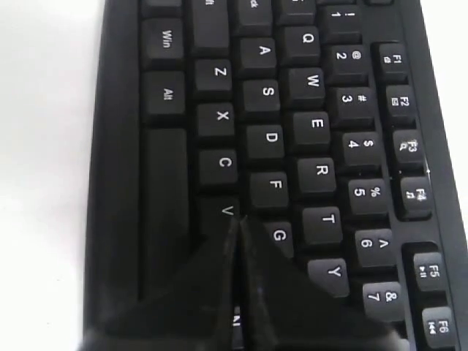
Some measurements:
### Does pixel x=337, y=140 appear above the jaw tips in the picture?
yes

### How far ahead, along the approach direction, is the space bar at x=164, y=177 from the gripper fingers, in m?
0.025

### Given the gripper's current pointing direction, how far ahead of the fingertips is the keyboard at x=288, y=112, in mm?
42

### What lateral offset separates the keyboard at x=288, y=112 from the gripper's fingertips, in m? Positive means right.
+0.021

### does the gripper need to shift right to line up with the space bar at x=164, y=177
no

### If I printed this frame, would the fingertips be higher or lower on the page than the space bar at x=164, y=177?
lower

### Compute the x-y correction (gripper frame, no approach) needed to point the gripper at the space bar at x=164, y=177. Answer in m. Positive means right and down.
[-0.027, -0.020]

